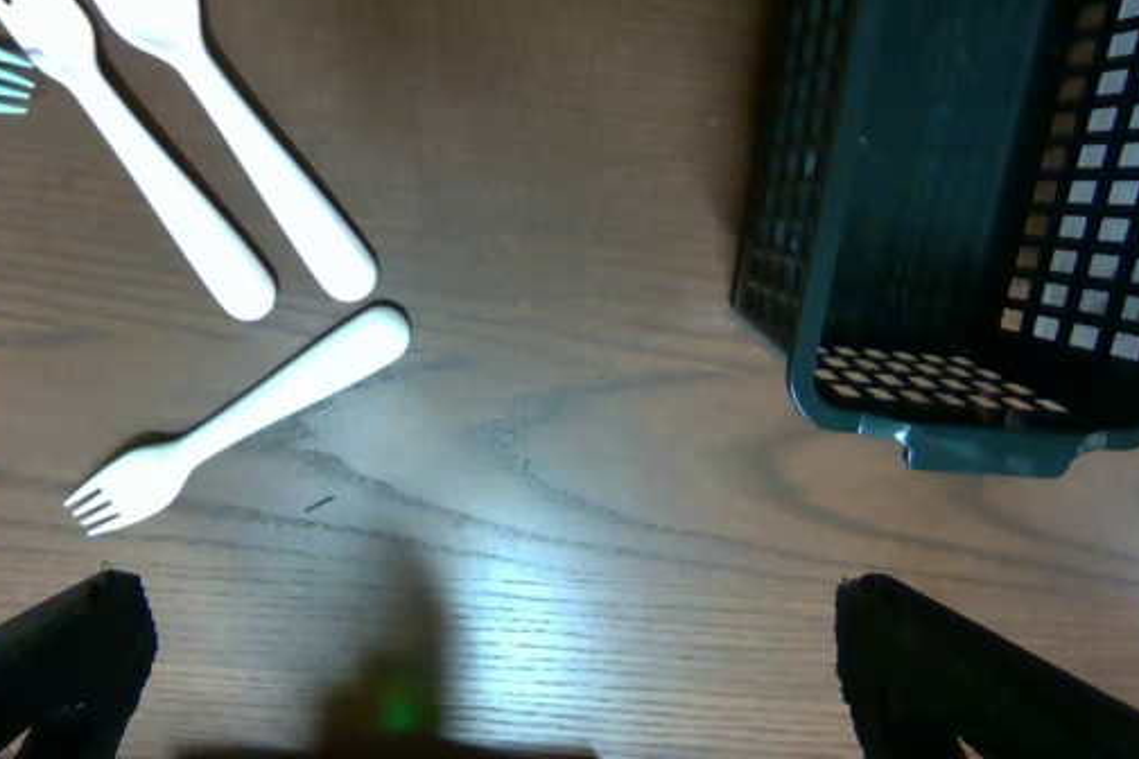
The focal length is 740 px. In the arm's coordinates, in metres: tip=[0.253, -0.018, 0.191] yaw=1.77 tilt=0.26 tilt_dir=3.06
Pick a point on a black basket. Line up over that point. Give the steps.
Black basket: pixel (966, 285)
Where the gripper would land: (442, 335)
Gap right in the picture ≈ 0.213 m
Gap up in the picture ≈ 0.022 m
Picture right, in the arm's axes = (cos(yaw), sin(yaw)) = (cos(1.77), sin(1.77)) = (-0.198, 0.980)
Picture up, in the arm's axes = (-sin(yaw), cos(yaw)) = (-0.980, -0.198)
Move = gap right · picture right + gap up · picture up = 0.213 · (-0.198, 0.980) + 0.022 · (-0.980, -0.198) = (-0.064, 0.204) m
Goal = tip + move = (0.253, -0.018) + (-0.064, 0.204) = (0.189, 0.186) m
Length of the move = √((-0.064)² + 0.204²) = 0.214 m
Lined up before the move (within 0.02 m)? 0.214 ≥ 0.02, so no
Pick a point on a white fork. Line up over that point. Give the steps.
White fork: pixel (37, 10)
Where the gripper would land: (442, 335)
Gap right in the picture ≈ -0.144 m
Gap up in the picture ≈ 0.118 m
Picture right, in the arm's axes = (cos(yaw), sin(yaw)) = (cos(1.77), sin(1.77)) = (-0.198, 0.980)
Picture up, in the arm's axes = (-sin(yaw), cos(yaw)) = (-0.980, -0.198)
Move = gap right · picture right + gap up · picture up = -0.144 · (-0.198, 0.980) + 0.118 · (-0.980, -0.198) = (-0.087, -0.164) m
Goal = tip + move = (0.253, -0.018) + (-0.087, -0.164) = (0.166, -0.182) m
Length of the move = √((-0.087)² + (-0.164)²) = 0.186 m
Lined up before the move (within 0.02 m)? 0.186 ≥ 0.02, so no
